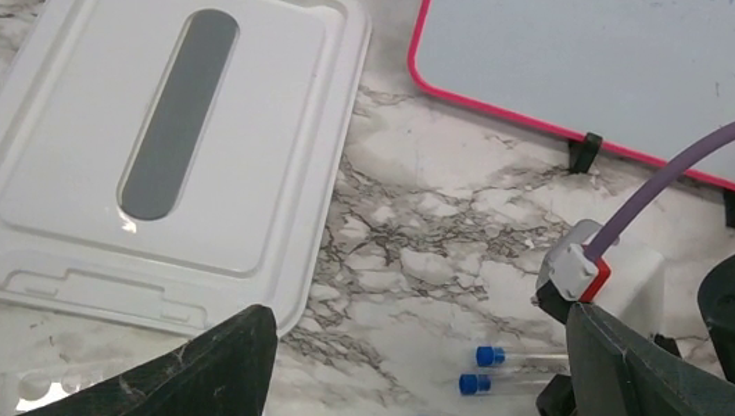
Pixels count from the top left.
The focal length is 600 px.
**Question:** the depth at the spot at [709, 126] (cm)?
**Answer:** 44.4cm

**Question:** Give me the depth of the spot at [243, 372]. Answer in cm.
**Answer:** 12.6cm

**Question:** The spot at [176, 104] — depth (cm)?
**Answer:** 42.6cm

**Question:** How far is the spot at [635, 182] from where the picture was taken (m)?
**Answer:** 0.479m

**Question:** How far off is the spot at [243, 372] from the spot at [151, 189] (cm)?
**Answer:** 29.7cm

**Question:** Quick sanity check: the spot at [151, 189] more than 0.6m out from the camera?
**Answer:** no

